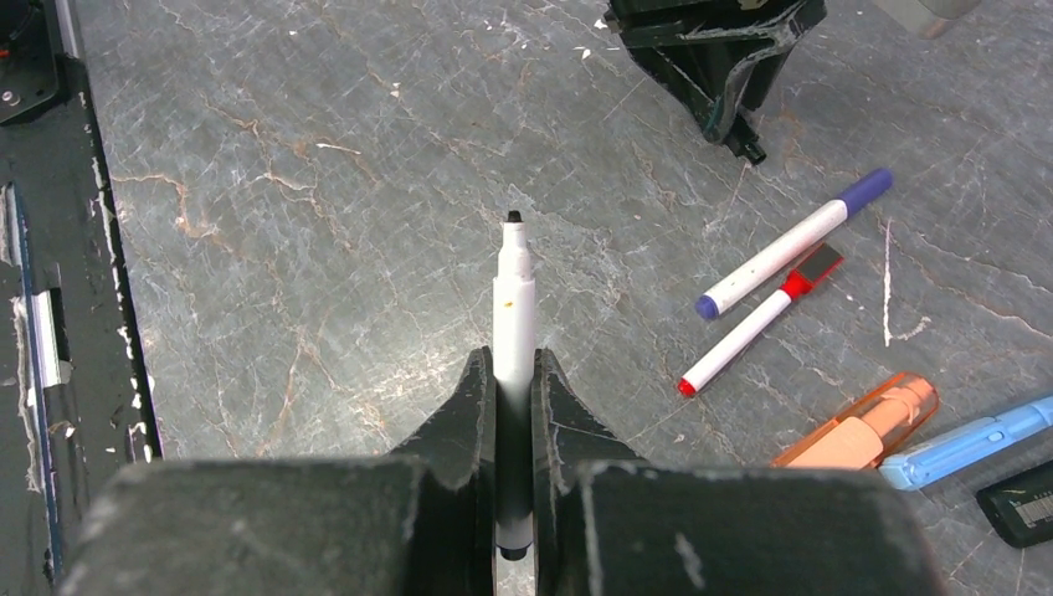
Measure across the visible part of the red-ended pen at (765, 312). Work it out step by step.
Actual size: about 10.5 cm
Endpoints: (679, 390), (835, 249)
Apparent size = sqrt((835 - 679)^2 + (390 - 249)^2) = 210 px
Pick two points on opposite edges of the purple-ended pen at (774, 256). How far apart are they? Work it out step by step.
Actual size: about 12.4 cm
Endpoints: (699, 313), (889, 171)
Apparent size = sqrt((889 - 699)^2 + (313 - 171)^2) = 237 px
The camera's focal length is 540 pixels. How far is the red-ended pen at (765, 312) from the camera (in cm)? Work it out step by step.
Distance from the camera = focal length * actual size / apparent size = 540 * 10.5 / 210 = 27.0 cm
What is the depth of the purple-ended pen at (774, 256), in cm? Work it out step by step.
Distance from the camera = focal length * actual size / apparent size = 540 * 12.4 / 237 = 28.3 cm
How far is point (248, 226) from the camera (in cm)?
34.3
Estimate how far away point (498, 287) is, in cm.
11.4
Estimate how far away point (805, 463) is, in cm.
23.6
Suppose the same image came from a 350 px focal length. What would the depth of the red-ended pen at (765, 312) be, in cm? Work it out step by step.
Distance from the camera = focal length * actual size / apparent size = 350 * 10.5 / 210 = 17.5 cm
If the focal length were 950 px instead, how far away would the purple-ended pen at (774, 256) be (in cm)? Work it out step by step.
Distance from the camera = focal length * actual size / apparent size = 950 * 12.4 / 237 = 49.7 cm
